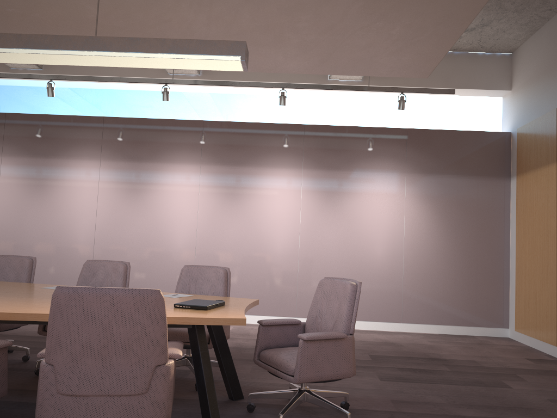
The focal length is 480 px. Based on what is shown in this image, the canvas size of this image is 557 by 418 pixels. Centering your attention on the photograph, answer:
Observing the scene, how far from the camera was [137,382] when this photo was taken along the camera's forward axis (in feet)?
7.07

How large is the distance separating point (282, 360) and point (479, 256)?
4.94 metres

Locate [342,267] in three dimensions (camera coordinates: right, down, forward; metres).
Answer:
(0.95, 0.87, 7.18)

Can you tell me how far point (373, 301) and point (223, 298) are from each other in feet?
13.0

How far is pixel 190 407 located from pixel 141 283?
4.12m

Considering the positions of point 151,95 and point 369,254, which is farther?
point 151,95

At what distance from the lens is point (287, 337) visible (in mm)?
3599

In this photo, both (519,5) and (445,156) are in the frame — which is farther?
(445,156)

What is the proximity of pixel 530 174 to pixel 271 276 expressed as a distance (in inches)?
153

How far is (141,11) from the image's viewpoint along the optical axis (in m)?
4.09

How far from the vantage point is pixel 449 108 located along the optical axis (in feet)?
25.1

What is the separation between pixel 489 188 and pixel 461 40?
221 centimetres

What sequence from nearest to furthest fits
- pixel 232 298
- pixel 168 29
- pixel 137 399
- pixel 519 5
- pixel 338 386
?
pixel 137 399 < pixel 232 298 < pixel 338 386 < pixel 168 29 < pixel 519 5

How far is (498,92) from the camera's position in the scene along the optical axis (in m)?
7.44

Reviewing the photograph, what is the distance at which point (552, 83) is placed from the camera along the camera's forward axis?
6124 mm

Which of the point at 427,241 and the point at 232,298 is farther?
the point at 427,241

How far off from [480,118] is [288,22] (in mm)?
4657

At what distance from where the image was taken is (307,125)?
737 centimetres

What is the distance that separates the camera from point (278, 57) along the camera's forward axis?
497 centimetres

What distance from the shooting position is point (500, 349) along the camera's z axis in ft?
20.1

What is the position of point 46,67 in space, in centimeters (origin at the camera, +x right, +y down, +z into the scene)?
(-365, -223, 758)

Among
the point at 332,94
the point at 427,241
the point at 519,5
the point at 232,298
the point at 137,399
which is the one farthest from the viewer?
the point at 332,94

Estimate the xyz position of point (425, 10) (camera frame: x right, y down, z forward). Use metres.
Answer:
(1.17, -1.58, 3.84)
